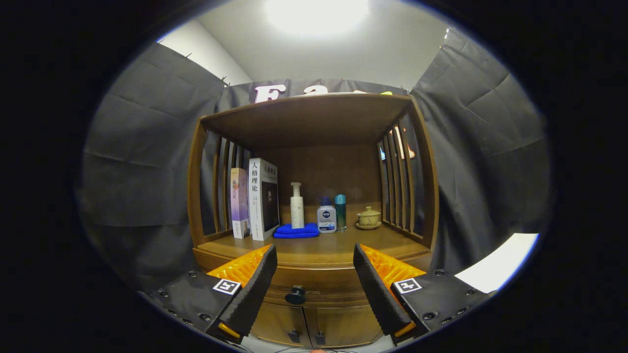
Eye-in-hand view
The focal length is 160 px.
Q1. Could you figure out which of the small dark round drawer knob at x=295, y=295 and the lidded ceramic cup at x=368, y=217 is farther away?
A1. lidded ceramic cup

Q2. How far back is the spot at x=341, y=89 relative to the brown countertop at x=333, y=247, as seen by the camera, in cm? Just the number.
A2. 95.5

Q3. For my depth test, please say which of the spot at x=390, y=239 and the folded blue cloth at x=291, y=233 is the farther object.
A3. folded blue cloth at x=291, y=233

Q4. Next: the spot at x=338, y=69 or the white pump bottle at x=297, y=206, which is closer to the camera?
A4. white pump bottle at x=297, y=206

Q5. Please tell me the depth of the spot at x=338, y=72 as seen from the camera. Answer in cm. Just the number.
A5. 152.2

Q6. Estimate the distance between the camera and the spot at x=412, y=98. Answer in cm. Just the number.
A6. 29.2

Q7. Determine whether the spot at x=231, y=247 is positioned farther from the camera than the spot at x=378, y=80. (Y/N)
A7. N

